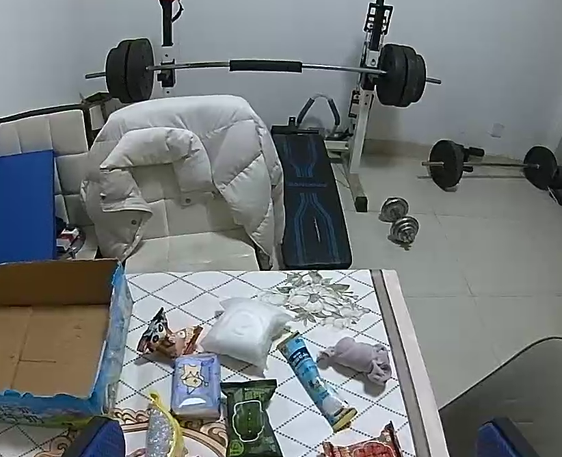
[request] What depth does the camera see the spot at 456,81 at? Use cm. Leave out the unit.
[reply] 233
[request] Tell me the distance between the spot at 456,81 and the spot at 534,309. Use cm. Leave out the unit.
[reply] 142
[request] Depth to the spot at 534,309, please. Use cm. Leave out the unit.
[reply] 174
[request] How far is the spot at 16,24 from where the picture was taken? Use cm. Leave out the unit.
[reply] 125
